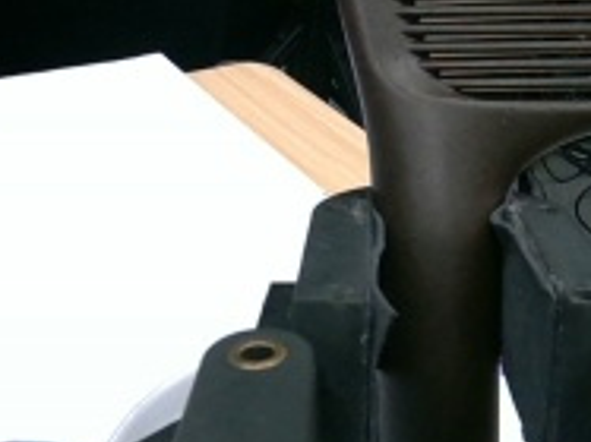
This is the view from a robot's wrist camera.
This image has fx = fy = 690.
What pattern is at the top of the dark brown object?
parallel horizontal slats
Estimate depth: the spot at (263,178). Reply in plain English.
It's about 418 mm away.
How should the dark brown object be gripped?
by its smooth, narrow lower part
am i right that the spot at (99,168) is further from camera than the spot at (267,377)
(Y/N)
Y
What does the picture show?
A dark brown object with a slatted top stands between two dark gripper fingers, with a bright white surface and a piece of light wood-grain material to the left.
Please tell me the depth of the point at (500,36) as seen from the camera. Reply in plain English.
It's about 95 mm away.
